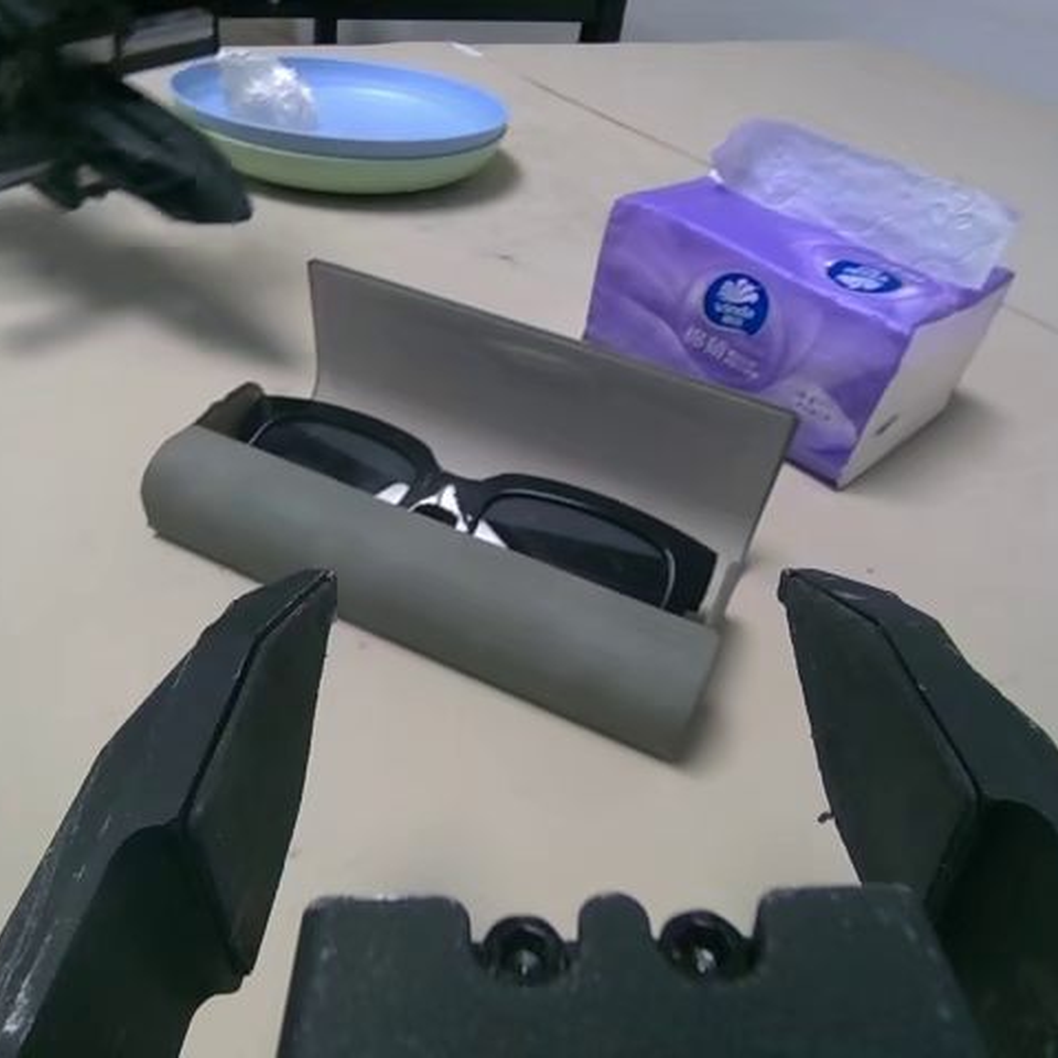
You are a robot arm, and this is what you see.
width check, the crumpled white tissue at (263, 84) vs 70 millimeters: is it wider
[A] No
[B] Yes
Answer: [A] No
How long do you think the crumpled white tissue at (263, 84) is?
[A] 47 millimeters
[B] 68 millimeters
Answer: [A] 47 millimeters
